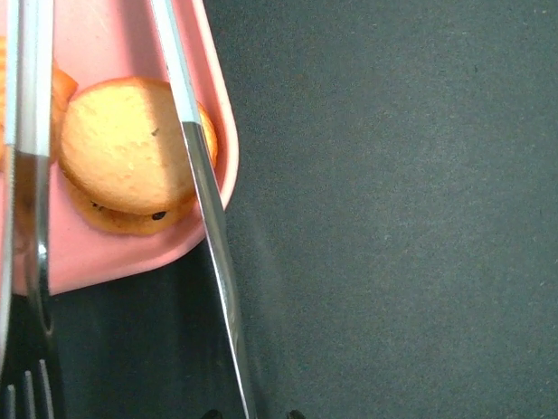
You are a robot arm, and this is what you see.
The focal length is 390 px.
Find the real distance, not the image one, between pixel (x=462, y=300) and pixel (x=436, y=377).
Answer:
1.0 in.
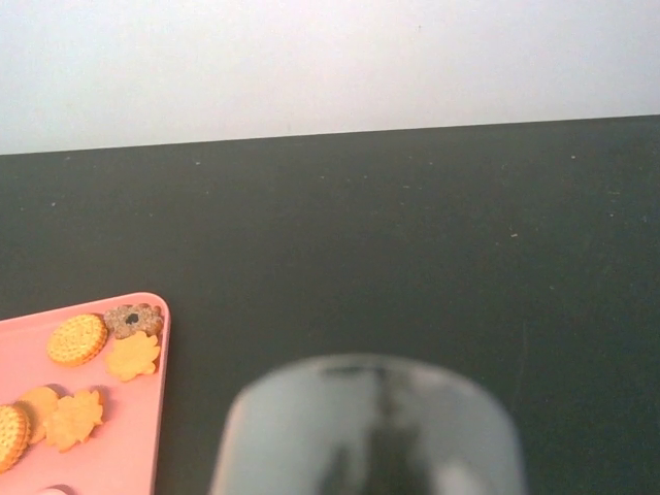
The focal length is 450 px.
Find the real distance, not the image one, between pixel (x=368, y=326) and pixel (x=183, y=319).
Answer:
6.2 in.
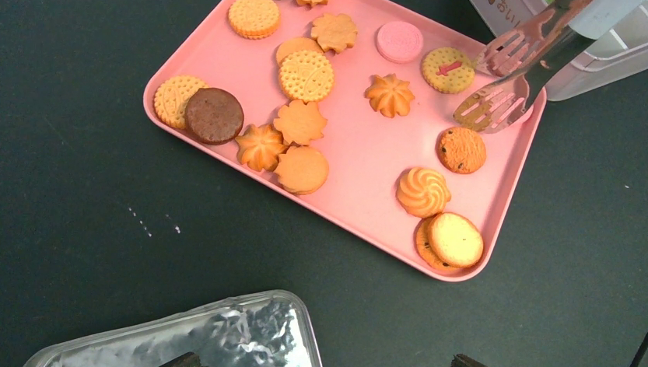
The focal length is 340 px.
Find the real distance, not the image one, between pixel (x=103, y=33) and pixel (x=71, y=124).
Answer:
3.8 in.
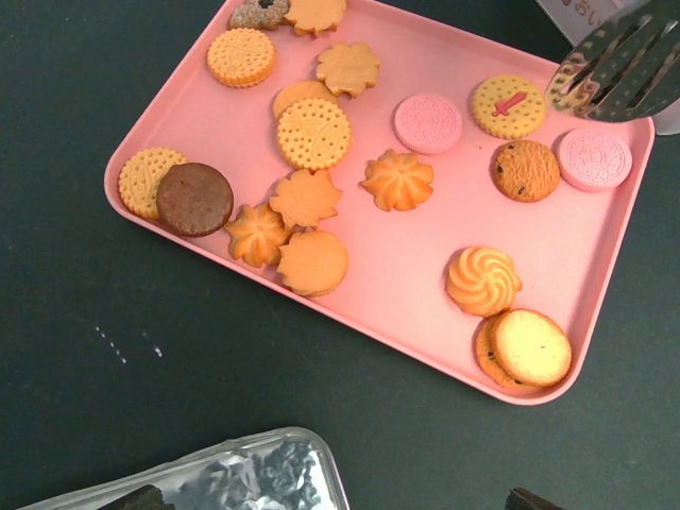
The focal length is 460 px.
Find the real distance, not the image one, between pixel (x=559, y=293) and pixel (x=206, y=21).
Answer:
12.3 in.
